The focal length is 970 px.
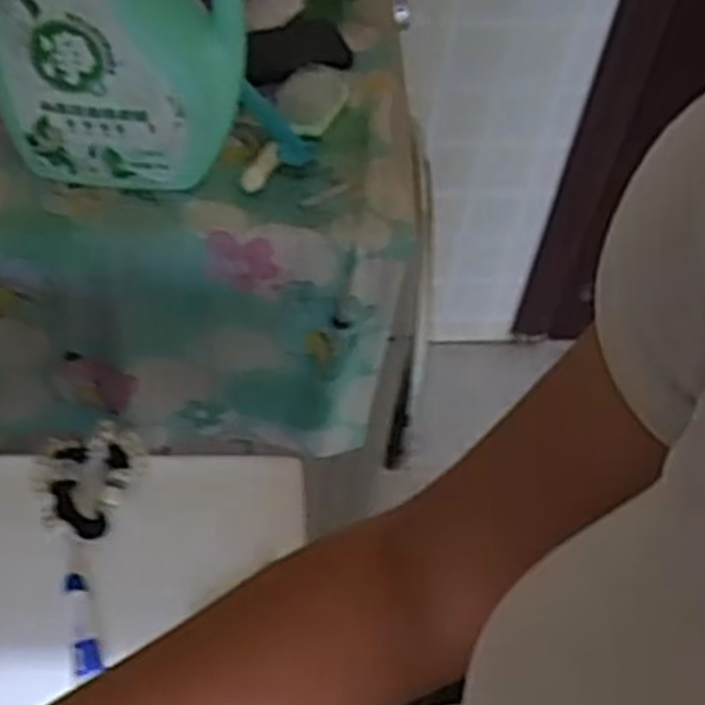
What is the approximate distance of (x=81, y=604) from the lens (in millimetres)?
606

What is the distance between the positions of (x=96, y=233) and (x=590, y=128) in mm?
963

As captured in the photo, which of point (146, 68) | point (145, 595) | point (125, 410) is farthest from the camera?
point (125, 410)

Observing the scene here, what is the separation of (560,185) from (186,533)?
3.897 feet

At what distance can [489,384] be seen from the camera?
6.302ft

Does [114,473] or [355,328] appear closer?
[114,473]

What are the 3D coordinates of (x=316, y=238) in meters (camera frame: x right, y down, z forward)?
(-0.034, -0.102, 0.901)

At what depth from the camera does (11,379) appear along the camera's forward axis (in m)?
0.996

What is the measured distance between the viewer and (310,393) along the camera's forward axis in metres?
1.039

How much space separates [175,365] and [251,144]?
0.232 meters

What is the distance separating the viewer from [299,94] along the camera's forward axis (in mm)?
990

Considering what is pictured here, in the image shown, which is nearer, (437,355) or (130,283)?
(130,283)

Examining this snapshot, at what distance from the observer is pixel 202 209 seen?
90.0 centimetres

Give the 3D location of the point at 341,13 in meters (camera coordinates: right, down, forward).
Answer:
(-0.015, -0.364, 1.115)

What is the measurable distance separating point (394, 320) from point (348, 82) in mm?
246

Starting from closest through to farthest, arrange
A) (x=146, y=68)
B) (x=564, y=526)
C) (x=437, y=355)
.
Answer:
(x=564, y=526) → (x=146, y=68) → (x=437, y=355)

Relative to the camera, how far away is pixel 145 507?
66.2 cm

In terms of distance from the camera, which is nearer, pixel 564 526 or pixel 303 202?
pixel 564 526

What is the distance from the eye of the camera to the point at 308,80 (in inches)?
39.63

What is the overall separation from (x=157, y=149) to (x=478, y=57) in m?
0.742

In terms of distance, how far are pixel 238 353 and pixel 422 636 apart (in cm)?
65.6

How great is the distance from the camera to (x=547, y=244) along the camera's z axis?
1795 millimetres

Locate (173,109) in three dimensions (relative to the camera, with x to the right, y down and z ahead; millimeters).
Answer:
(-155, -207, 853)
